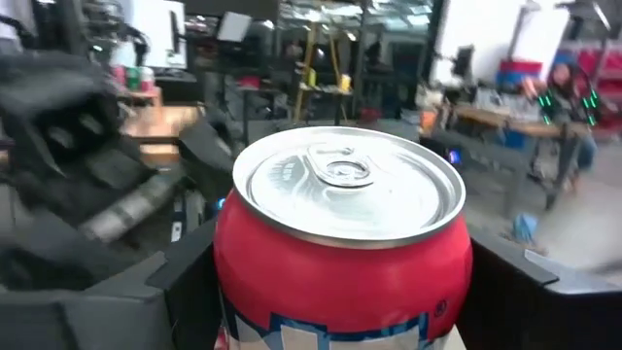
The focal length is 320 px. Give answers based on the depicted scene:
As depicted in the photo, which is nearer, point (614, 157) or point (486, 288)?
point (486, 288)

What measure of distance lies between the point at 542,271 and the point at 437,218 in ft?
0.07

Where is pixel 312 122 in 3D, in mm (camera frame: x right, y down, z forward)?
(53, -668, 4267)

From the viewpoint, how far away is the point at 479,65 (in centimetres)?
370.5

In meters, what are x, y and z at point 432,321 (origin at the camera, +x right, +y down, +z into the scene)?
(0.027, 0.032, 0.067)

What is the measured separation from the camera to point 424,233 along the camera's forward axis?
6.3cm

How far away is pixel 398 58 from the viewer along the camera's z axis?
4339mm

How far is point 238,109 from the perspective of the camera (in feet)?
13.91

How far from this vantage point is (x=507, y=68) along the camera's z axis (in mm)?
3466

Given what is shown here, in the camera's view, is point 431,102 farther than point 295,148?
Yes

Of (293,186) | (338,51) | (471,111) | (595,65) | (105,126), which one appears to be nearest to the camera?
(293,186)

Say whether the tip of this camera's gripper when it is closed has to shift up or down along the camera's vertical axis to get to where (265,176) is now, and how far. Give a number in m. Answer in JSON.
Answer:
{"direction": "up", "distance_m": 0.018}

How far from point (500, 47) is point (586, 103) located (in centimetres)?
137.0

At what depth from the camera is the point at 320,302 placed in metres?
0.06

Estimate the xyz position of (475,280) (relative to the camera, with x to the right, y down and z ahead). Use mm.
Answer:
(42, 27, 78)

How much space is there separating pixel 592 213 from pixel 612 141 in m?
2.10

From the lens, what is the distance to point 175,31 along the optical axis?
3.35m

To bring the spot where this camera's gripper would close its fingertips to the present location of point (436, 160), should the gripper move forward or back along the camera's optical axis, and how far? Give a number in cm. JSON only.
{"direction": "back", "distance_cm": 2.4}

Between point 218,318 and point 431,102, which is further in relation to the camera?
point 431,102

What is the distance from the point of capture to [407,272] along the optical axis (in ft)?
0.21

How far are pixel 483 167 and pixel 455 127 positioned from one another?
465 millimetres

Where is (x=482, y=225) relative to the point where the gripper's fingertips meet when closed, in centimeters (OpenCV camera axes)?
(134.7, 39.1, 233.5)

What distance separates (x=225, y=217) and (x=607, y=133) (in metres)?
5.23

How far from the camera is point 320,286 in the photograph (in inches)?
2.44

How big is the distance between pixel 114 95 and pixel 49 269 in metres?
0.11

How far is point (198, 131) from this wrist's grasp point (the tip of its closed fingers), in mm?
156

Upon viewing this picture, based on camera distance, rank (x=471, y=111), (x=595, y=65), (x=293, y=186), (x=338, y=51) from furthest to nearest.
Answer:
(x=338, y=51)
(x=595, y=65)
(x=471, y=111)
(x=293, y=186)
